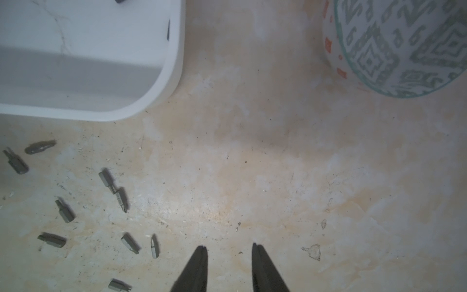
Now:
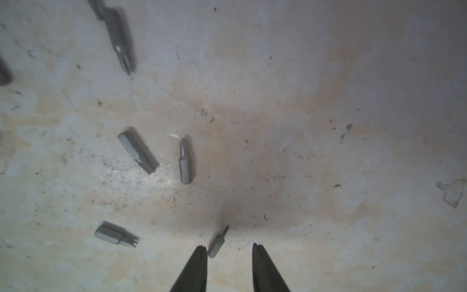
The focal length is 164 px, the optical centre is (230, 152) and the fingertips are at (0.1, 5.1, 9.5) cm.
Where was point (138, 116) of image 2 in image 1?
[130, 227]
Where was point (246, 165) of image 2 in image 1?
[187, 245]
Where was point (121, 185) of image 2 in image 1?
[122, 259]
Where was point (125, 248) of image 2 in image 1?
out of view
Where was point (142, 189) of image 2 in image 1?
[133, 260]
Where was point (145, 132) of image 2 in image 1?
[134, 233]
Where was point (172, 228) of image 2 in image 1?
[150, 280]
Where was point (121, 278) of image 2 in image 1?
out of view
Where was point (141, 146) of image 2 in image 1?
[132, 240]
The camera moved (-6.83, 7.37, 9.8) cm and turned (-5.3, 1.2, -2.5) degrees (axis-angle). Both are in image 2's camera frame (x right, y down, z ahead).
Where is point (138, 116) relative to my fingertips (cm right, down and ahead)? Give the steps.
In image 1: (130, 227)
Lens distortion: small, but non-square pixels can throw off triangulation
Depth by eye ≈ 8.7 cm
Right of the camera = (x − centre x) × depth ÷ focal length = (138 − 230) × 8.7 ÷ 164 = -4.9 cm
Down from the camera = (y − centre y) × depth ÷ focal length = (116 − 152) × 8.7 ÷ 164 = -1.9 cm
From the fingertips = (right, down, depth) − fingertips = (-4.9, -1.9, 8.7) − (0.1, 5.1, 9.5) = (-5.0, -7.0, -0.8) cm
Between the fingers? no
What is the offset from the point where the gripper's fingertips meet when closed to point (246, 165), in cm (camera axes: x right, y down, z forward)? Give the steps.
In image 1: (187, 245)
Lens distortion: small
Corrected for the turn = (187, 245) rotated by (5.3, -1.2, 2.5) degrees = (182, 224)
Shift in x = 182 − 246 = -64 px
Pixels from centre = 182 − 230 = -48 px
Depth = (focal length × move right − pixels from centre × move ahead) ÷ shift = (164 × (-6.83) − (-48) × 9.8) ÷ (-64) = (-1120.12 − (-470.4)) ÷ (-64) = -649.72 ÷ (-64) = 10.2 cm
Right of the camera = (x − centre x) × depth ÷ focal length = (246 − 230) × 10.2 ÷ 164 = 1.0 cm
Down from the camera = (y − centre y) × depth ÷ focal length = (165 − 152) × 10.2 ÷ 164 = 0.8 cm
From the fingertips = (right, down, depth) − fingertips = (1.0, 0.8, 10.2) − (0.1, 5.1, 9.5) = (0.9, -4.3, 0.7) cm
Between the fingers? no
